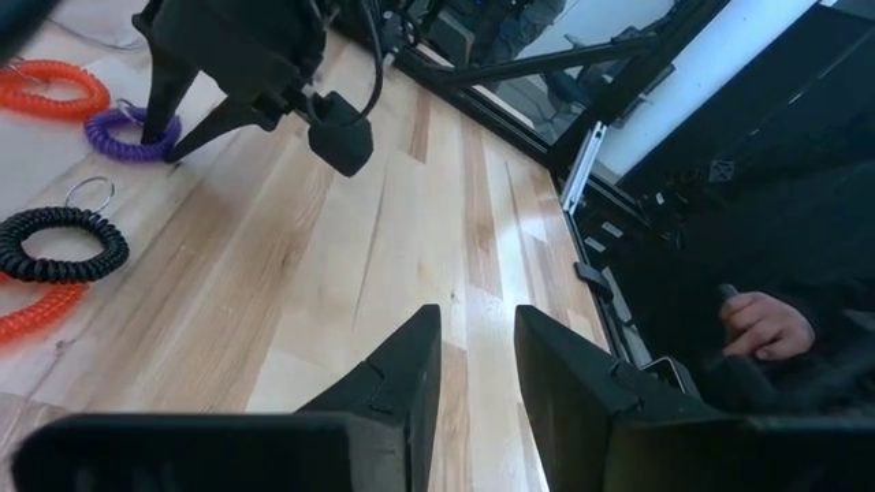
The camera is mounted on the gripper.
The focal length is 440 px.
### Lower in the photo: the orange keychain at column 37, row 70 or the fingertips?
the fingertips

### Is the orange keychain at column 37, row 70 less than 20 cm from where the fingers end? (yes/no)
no

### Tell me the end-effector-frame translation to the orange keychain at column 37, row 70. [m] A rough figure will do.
left: 0.25 m, up: 0.07 m, forward: 0.18 m

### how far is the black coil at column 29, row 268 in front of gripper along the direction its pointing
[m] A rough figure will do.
0.07 m

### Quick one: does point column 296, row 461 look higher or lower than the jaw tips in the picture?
lower

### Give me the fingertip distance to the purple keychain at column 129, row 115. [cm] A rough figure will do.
29 cm

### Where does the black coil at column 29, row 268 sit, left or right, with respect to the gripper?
left

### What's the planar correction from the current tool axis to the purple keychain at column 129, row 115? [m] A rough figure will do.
left: 0.21 m, up: 0.04 m

